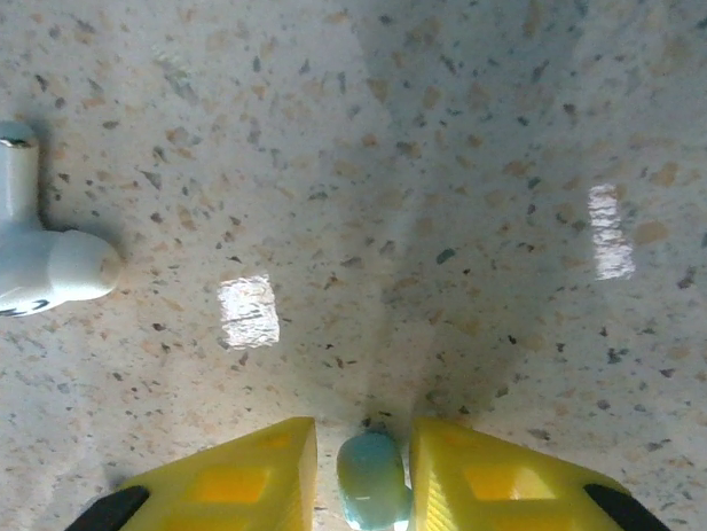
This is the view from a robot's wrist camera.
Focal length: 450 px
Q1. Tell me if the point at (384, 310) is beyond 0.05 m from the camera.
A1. Yes.

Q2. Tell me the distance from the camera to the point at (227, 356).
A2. About 0.092 m.

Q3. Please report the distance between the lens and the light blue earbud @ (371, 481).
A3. About 0.086 m.

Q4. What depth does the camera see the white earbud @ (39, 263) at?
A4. About 0.074 m.

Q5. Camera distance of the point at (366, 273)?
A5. About 0.077 m.

